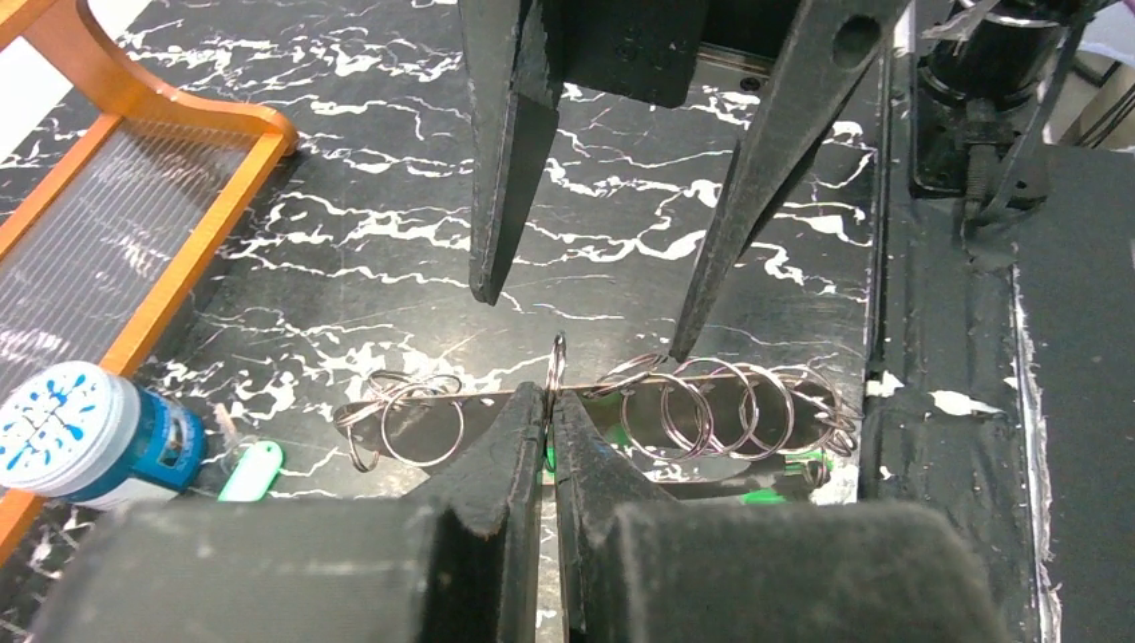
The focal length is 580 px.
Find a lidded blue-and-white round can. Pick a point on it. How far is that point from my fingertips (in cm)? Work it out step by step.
Where the fingertips would meet: pixel (547, 396), depth ≈ 14.9 cm
Lidded blue-and-white round can: pixel (82, 436), depth ≈ 27.0 cm
Forward = object depth - fingertip depth = 27.0 - 14.9 = 12.1 cm
Right of the fingertips ≈ -22.2 cm
Down from the fingertips ≈ 3.4 cm
Total distance = √(forward² + right² + down²) = √(12.1² + (-22.2)² + 3.4²) = 25.5 cm
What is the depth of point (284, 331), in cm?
36.7
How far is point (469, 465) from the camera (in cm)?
9.0
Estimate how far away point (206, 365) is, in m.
0.364
